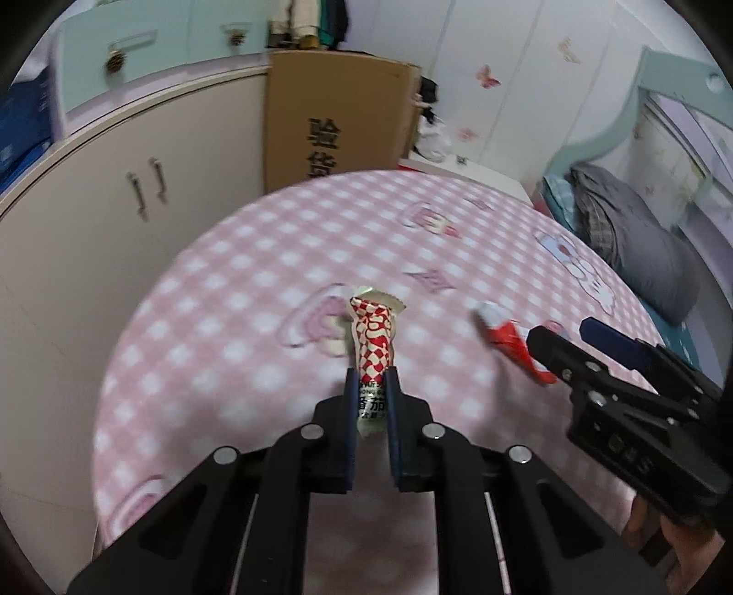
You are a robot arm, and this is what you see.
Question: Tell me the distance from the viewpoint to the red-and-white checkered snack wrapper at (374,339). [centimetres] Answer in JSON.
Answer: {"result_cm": 13}

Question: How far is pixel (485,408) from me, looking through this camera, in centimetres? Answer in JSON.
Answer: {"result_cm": 14}

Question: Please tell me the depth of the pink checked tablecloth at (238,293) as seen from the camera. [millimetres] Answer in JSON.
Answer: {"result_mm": 159}

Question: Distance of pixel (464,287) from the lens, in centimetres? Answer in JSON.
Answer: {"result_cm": 20}

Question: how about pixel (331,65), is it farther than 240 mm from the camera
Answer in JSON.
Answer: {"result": true}

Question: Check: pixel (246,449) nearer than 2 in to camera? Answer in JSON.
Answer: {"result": false}

